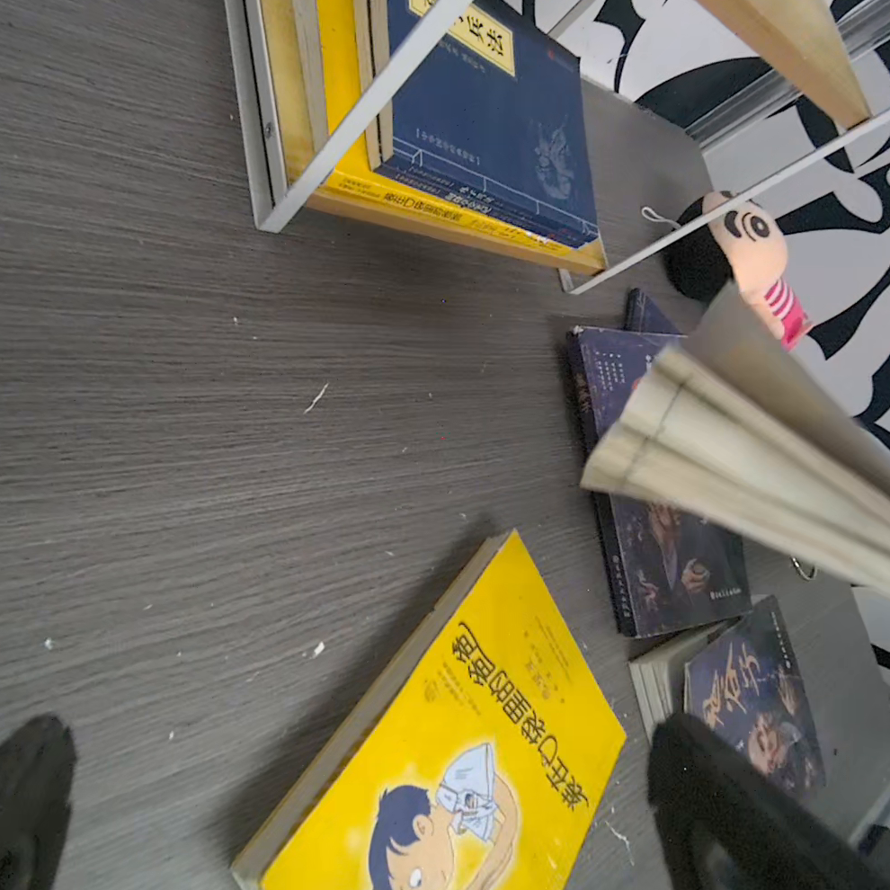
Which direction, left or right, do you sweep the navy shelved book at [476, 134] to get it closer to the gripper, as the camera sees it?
left
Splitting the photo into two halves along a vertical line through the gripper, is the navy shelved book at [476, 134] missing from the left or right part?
left
